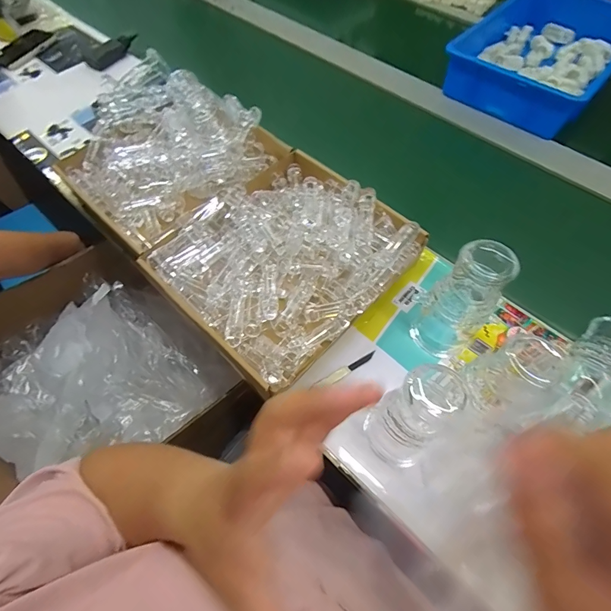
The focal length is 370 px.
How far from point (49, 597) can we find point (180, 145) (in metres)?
0.568

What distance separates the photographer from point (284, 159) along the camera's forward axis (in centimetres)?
61.3

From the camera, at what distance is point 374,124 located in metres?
1.444

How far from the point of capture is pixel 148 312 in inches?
30.12

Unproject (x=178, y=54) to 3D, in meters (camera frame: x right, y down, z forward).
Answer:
(-0.434, -0.854, 1.272)

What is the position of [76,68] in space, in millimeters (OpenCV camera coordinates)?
(-539, -557, 879)

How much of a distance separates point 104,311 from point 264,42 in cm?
112.9

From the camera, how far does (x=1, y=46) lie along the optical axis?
92.0cm

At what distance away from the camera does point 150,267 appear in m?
0.521

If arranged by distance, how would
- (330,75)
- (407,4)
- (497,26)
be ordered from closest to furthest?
(497,26)
(407,4)
(330,75)

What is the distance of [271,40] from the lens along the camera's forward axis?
1261 millimetres

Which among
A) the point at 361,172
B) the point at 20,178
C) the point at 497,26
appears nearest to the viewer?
the point at 497,26

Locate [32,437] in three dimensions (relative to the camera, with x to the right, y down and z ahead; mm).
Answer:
(-445, 216, 610)

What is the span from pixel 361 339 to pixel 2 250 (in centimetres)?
60.8

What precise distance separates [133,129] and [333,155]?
3.603ft

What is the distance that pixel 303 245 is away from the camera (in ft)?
1.786

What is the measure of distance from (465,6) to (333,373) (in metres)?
1.106

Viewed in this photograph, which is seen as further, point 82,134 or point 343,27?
point 343,27

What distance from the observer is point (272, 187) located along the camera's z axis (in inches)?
24.30

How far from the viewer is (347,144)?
156.4 centimetres

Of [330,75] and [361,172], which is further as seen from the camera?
[361,172]

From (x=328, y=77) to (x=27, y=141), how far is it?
1026 millimetres

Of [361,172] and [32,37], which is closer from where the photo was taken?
[32,37]
